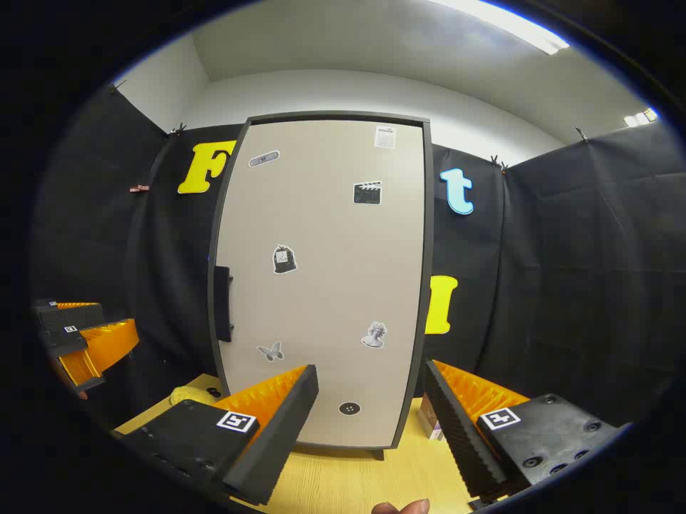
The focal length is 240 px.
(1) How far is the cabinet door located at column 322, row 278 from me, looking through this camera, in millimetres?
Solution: 363mm
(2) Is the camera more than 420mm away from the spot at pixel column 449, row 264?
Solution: yes
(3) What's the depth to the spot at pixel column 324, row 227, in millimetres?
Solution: 367mm
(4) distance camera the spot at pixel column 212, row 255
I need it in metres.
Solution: 0.377m
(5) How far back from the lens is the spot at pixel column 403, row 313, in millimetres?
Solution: 348mm
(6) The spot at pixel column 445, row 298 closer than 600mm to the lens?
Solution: no
